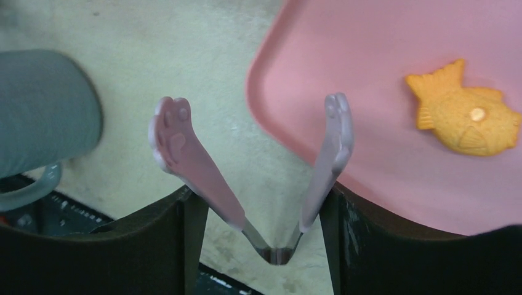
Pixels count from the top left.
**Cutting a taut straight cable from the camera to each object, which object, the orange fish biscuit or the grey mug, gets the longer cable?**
The grey mug

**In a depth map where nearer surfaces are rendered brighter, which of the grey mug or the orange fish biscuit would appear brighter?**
The orange fish biscuit

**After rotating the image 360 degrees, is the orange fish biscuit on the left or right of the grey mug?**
Right

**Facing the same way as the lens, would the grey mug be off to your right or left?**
Left

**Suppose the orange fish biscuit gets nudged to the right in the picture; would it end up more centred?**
No

